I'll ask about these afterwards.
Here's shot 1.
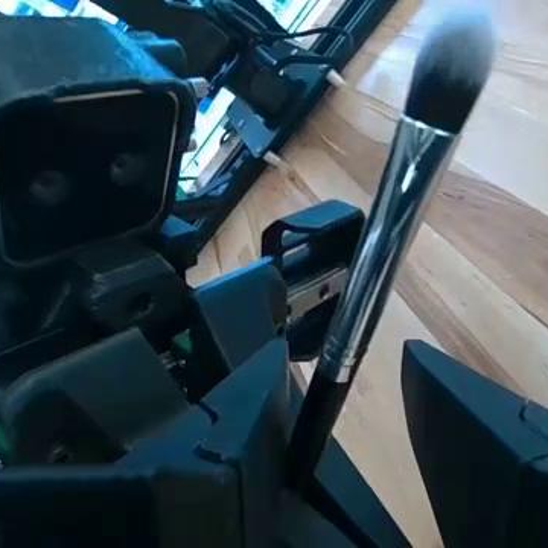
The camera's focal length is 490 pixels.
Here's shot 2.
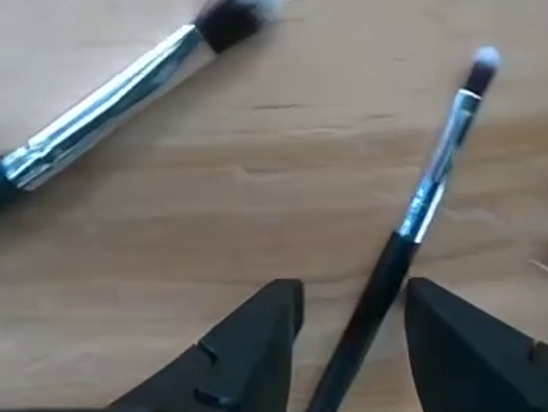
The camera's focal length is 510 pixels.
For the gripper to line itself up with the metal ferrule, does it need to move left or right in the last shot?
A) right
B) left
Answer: B
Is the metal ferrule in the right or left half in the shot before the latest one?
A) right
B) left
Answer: A
